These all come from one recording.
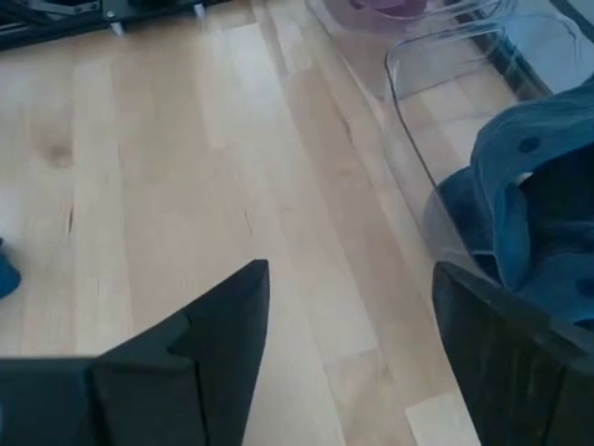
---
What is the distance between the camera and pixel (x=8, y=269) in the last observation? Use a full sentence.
In camera coordinates, pixel (x=8, y=269) in the last observation has a depth of 36.5 centimeters.
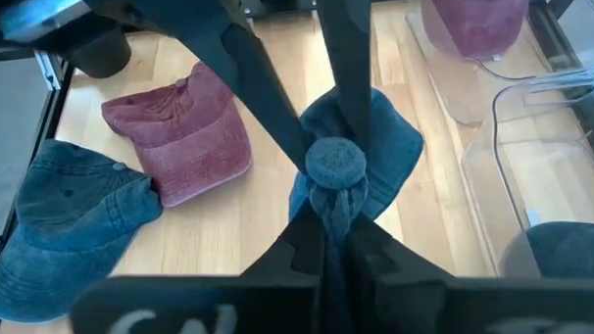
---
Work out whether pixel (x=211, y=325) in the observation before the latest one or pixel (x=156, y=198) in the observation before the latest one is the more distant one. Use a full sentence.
Of pixel (x=211, y=325) in the observation before the latest one and pixel (x=156, y=198) in the observation before the latest one, the more remote from the camera is pixel (x=156, y=198) in the observation before the latest one.
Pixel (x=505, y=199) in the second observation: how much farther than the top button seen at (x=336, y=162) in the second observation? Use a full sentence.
Pixel (x=505, y=199) in the second observation is more remote from the camera than the top button seen at (x=336, y=162) in the second observation by 27.8 centimeters.
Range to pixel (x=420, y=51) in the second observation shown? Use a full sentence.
The scene depth at pixel (x=420, y=51) in the second observation shown is 47.0 centimeters.
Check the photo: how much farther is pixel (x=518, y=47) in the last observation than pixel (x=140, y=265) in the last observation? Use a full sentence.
Relative to the camera, pixel (x=518, y=47) in the last observation is deeper than pixel (x=140, y=265) in the last observation by 7.7 centimeters.
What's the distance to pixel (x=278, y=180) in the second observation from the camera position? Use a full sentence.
The z-distance from the camera to pixel (x=278, y=180) in the second observation is 40.7 centimeters.
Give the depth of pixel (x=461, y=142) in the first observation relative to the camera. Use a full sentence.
The image puts pixel (x=461, y=142) in the first observation at a depth of 40.5 centimeters.
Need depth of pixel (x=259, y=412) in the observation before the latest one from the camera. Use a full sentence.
Looking through the camera, pixel (x=259, y=412) in the observation before the latest one is about 30.3 centimeters away.
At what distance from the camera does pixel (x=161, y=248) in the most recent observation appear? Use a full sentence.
The range from the camera to pixel (x=161, y=248) in the most recent observation is 38.4 centimeters.
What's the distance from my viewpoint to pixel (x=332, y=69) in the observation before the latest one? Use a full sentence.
Pixel (x=332, y=69) in the observation before the latest one lies at roughly 47.1 centimeters from the camera.
